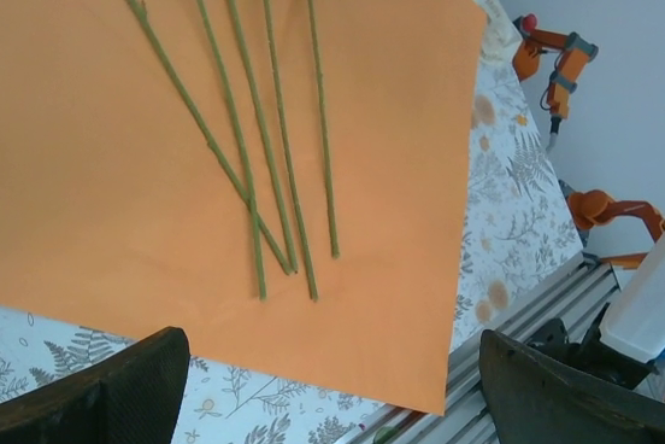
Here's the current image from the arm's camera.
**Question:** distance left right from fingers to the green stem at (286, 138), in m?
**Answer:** Approximately 0.045 metres left.

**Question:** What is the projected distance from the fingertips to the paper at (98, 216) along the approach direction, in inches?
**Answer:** It's 6.8 inches.

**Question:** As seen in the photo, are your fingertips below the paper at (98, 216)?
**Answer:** Yep.

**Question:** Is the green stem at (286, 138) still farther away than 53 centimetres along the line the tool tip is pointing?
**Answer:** nope

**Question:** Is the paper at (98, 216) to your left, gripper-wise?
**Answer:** yep

